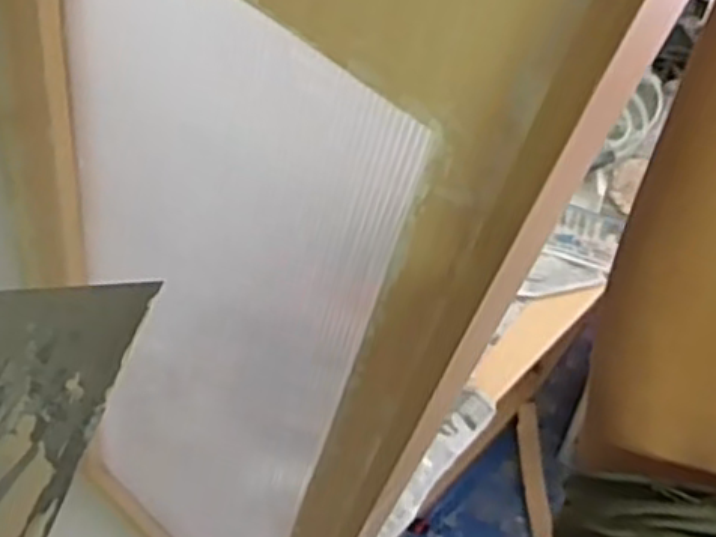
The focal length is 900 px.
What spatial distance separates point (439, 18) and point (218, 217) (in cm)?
36.9

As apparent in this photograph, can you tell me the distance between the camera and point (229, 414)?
1.014 meters

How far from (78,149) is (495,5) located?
537 millimetres

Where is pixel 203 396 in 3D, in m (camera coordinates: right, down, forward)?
(-0.184, 0.149, 1.029)

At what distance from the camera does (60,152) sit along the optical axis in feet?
2.832

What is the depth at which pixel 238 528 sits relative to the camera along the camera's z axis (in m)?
1.207

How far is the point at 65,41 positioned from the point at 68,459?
53.7 cm

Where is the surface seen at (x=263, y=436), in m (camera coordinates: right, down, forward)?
(-0.109, 0.188, 0.992)

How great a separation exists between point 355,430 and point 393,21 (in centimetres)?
37.2

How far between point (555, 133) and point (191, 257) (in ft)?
1.634

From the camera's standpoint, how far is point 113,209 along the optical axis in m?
0.892

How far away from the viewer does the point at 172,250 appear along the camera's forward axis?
0.872 m

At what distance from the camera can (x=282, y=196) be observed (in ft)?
2.317

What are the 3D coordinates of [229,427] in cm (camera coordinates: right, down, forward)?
(-15.6, 18.8, 104.5)

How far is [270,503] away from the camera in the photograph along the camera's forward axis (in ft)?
3.601

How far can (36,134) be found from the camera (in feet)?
2.808

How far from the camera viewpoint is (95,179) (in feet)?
2.871

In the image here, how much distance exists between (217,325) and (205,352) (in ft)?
0.216
